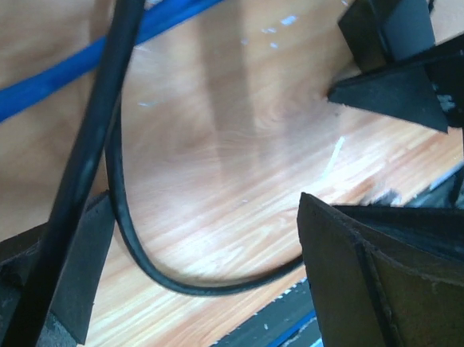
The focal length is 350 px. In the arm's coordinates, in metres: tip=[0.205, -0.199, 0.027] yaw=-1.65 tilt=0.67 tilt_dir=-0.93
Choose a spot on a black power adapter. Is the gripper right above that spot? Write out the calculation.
Black power adapter: at (385, 21)
Going straight down, the gripper lands at: (178, 175)
Error right in the picture ≈ 0.102 m
Error up in the picture ≈ 0.070 m
Picture right, in the arm's axes = (cos(yaw), sin(yaw)) = (cos(-1.65), sin(-1.65)) = (-0.079, -0.997)
Picture up, in the arm's axes = (-sin(yaw), cos(yaw)) = (0.997, -0.079)
Move = error right × picture right + error up × picture up = 0.102 × (-0.079, -0.997) + 0.070 × (0.997, -0.079) = (0.062, -0.107) m
New position = tip + move = (0.205, -0.199) + (0.062, -0.107) = (0.267, -0.306) m
Distance to move = √(0.062² + (-0.107)²) = 0.124 m
Lined up (within 0.02 m)? 0.124 ≥ 0.02, so no
